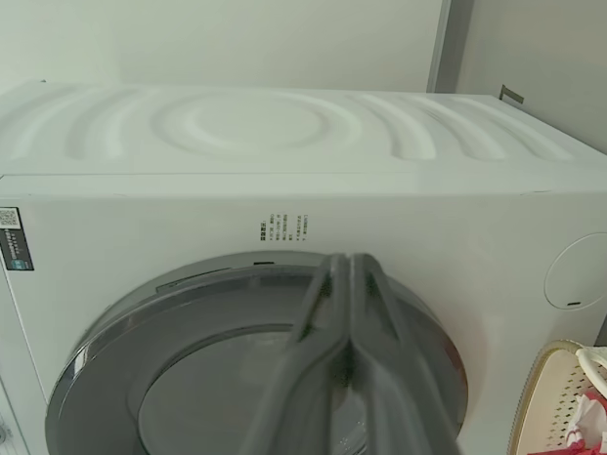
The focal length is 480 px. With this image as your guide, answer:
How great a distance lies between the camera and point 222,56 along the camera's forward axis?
0.935 metres

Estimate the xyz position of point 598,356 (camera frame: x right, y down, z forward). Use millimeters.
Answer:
(297, 129, 455)

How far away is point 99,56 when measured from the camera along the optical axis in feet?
2.984

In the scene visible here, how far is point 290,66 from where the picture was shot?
3.130ft

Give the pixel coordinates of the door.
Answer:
(255, 401)

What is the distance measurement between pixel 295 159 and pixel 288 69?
51.4 cm

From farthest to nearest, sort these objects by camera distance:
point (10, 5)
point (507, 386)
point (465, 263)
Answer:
point (10, 5) → point (507, 386) → point (465, 263)

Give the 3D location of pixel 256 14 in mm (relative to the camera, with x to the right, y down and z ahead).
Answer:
(-85, -391, 907)

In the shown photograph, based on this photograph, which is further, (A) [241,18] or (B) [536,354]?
(A) [241,18]

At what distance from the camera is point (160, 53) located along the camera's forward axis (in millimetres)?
918

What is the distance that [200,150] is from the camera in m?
0.507

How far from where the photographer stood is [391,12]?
0.923 meters

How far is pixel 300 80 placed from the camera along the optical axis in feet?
3.164

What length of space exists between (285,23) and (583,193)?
0.651 m

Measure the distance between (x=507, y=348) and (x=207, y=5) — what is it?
30.11 inches

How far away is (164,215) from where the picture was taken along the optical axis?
1.364ft

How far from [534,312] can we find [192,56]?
2.448 feet

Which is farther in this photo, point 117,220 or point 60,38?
point 60,38
